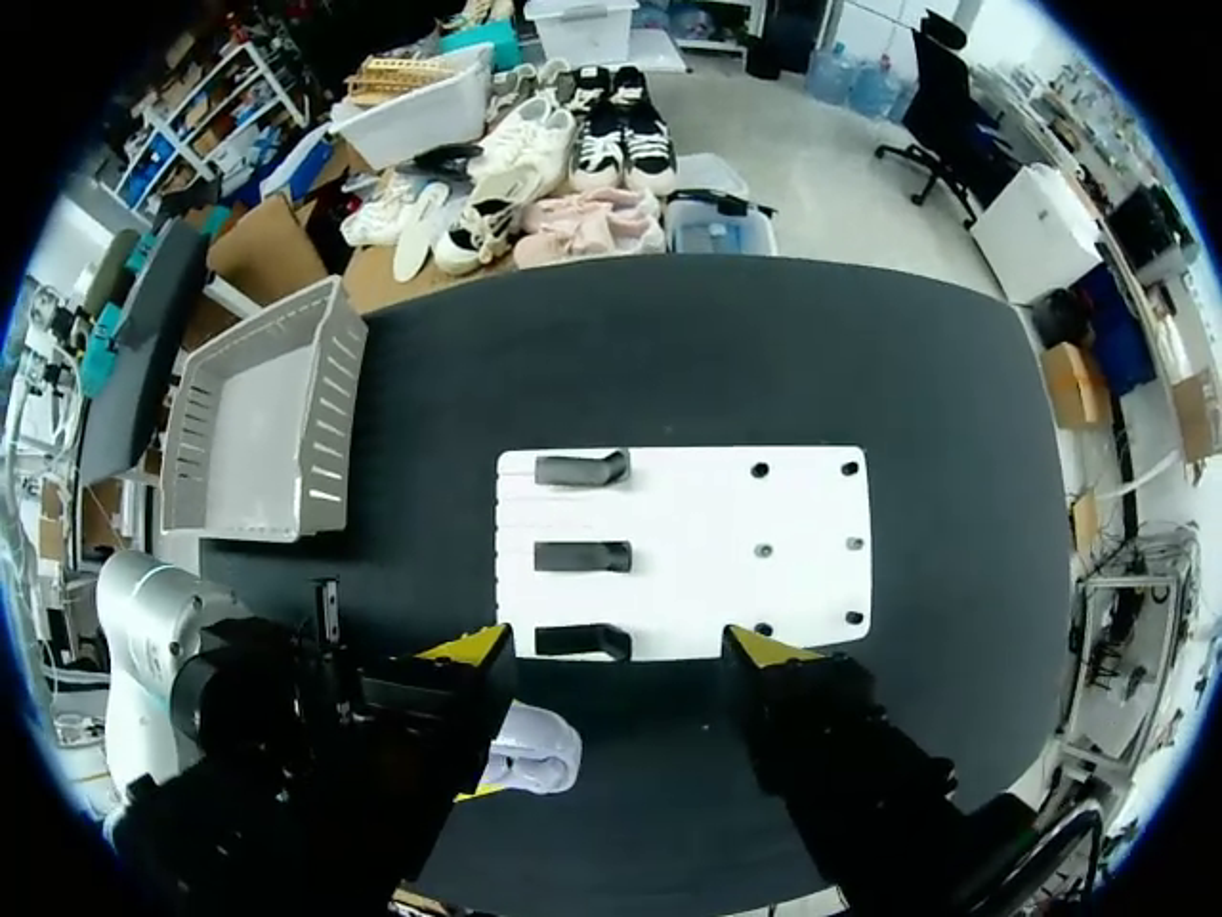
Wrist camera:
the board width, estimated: 0.16 meters
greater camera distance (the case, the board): the board
